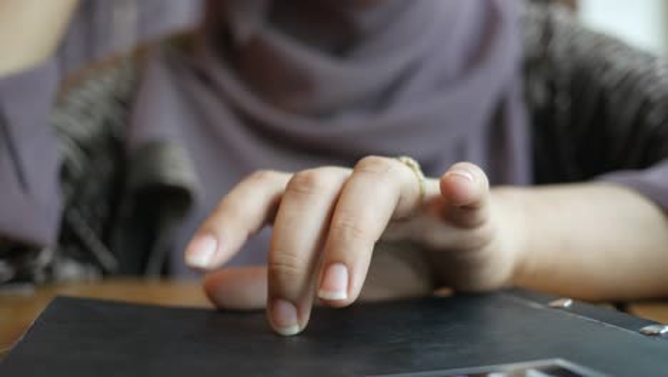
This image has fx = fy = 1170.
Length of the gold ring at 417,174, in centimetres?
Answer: I'd guess 1.8 cm.
